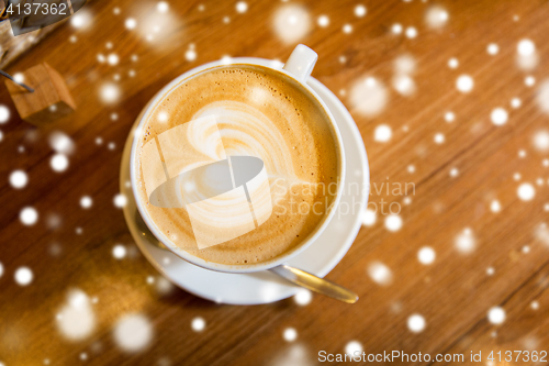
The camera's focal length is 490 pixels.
Q1. Estimate the true distance between the white coffee cup at (x=290, y=70) and the blurred wooden object at (x=42, y=96). [cm]
A1. roughly 15.1 centimeters

Q2. Estimate the true distance between the white saucer at (x=306, y=259) and the metal spoon at (x=280, y=272). [cm]
A2. roughly 1.8 centimeters

Q3. Estimate the true distance between the spot at pixel (x=480, y=123) and the spot at pixel (x=109, y=214). [cm]
A3. roughly 24.9 centimeters

Q4. Estimate the true distance between the spot at pixel (x=217, y=223) and the spot at pixel (x=478, y=115). [cm]
A4. roughly 19.0 centimeters

